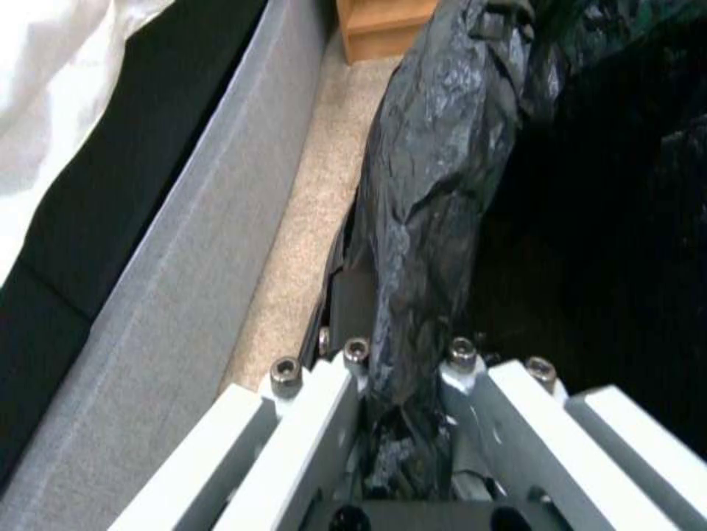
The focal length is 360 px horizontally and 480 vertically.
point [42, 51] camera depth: 10.1 inches
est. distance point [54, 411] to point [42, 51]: 9.6 inches
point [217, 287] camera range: 20.4 inches
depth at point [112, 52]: 13.2 inches
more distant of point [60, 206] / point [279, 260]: point [279, 260]
